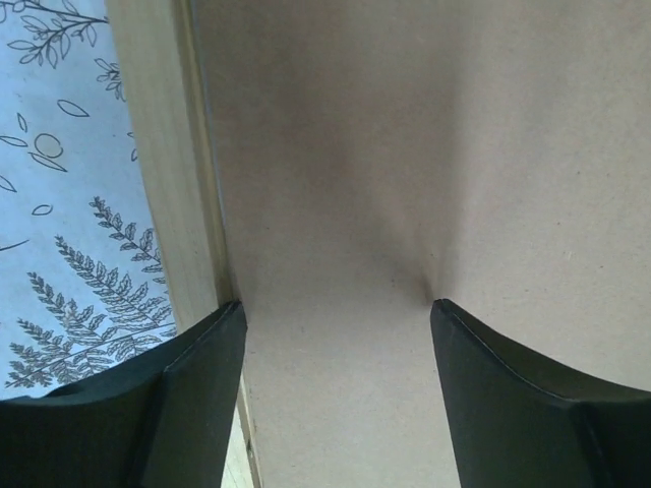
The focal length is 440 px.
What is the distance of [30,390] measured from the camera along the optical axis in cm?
17.3

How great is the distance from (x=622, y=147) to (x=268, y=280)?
0.12 meters

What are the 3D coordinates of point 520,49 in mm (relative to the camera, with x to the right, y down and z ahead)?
(53, -52, 115)

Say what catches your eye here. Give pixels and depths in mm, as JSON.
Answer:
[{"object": "brown board", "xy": [528, 153], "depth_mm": 127}]

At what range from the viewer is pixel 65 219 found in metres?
0.14

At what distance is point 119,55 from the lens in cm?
11.9

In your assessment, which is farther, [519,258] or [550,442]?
[519,258]

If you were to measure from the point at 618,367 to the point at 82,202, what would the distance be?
201 millimetres

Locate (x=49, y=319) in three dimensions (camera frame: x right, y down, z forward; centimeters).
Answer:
(-9.7, 2.7, 15.8)

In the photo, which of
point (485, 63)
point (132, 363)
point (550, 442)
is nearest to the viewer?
point (550, 442)

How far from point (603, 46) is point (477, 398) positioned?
99 millimetres

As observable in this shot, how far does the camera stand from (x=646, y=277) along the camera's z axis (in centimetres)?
14.5

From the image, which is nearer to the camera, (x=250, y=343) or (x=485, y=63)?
(x=485, y=63)

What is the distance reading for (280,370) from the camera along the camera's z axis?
0.16m

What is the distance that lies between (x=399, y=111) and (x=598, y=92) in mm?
57

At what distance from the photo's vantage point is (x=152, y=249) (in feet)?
0.48

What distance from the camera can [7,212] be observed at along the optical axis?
0.14m

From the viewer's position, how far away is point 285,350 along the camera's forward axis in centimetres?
15.9
